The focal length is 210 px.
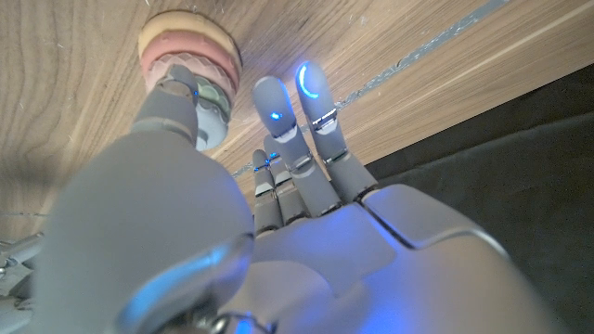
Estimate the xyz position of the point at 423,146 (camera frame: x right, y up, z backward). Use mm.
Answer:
(291, 52, -460)

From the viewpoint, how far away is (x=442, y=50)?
260 millimetres

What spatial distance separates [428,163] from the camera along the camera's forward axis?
447 millimetres

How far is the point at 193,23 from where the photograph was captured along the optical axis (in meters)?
0.17

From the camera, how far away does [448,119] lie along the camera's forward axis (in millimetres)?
407

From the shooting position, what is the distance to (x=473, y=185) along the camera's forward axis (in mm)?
391

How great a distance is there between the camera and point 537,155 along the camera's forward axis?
0.35 m

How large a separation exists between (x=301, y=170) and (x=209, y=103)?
10.1 centimetres

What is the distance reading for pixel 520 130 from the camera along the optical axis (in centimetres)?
37.5

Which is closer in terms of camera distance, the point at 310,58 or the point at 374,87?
the point at 310,58

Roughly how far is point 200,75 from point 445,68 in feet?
1.03

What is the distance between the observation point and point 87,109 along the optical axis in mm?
243

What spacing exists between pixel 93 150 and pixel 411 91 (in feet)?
1.58

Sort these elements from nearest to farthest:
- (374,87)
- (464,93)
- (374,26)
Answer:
1. (374,26)
2. (374,87)
3. (464,93)

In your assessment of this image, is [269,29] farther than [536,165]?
No

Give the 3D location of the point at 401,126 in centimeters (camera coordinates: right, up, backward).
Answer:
(21.1, 8.0, -40.3)

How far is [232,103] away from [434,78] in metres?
0.29

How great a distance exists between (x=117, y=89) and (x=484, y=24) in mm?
418

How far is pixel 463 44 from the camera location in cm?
25.9

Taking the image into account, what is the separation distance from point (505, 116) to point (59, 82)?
0.66m

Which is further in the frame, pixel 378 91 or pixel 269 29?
pixel 378 91

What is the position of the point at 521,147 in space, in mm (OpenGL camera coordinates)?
(403, 40, -367)

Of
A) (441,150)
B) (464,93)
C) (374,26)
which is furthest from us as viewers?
(441,150)
